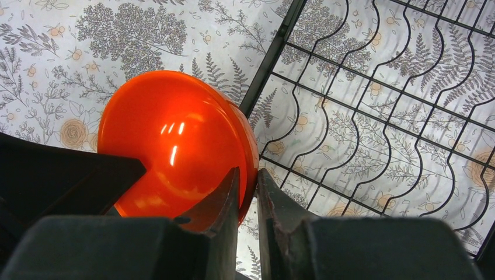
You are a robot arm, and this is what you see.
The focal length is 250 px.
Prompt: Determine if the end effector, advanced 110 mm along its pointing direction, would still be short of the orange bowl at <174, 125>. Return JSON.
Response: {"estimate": false}

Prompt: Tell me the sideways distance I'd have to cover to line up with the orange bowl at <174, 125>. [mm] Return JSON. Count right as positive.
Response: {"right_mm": -55}

